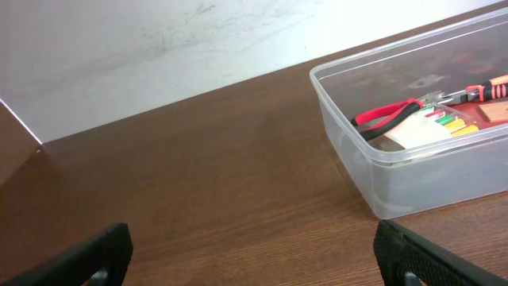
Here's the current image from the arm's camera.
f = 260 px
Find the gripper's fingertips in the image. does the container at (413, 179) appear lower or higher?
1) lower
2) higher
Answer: 2
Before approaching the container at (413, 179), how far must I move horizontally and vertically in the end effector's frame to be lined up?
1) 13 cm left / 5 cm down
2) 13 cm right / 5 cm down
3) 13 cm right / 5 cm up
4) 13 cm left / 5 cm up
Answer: 2
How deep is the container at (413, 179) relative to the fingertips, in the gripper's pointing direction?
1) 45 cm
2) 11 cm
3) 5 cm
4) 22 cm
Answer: 2
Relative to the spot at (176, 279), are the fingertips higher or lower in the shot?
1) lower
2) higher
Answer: 2
